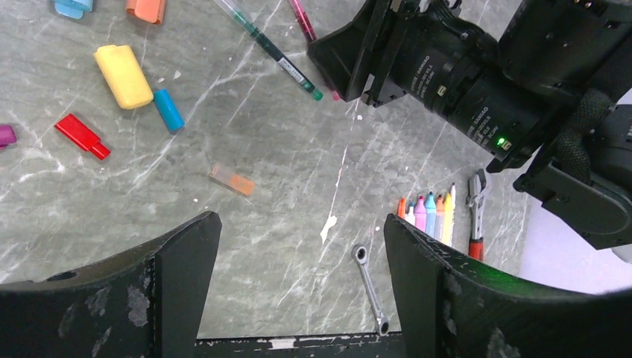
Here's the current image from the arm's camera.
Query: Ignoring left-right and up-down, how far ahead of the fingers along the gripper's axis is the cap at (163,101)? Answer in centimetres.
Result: Approx. 11.7cm
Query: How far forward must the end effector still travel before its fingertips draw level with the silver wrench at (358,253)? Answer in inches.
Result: Approx. 4.0in
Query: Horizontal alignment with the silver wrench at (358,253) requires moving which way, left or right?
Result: Right
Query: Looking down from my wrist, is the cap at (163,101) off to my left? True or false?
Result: True
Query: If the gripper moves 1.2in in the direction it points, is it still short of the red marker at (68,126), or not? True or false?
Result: True
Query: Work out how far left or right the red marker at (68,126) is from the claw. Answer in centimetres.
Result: 15.5cm left
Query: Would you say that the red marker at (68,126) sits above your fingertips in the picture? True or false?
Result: True
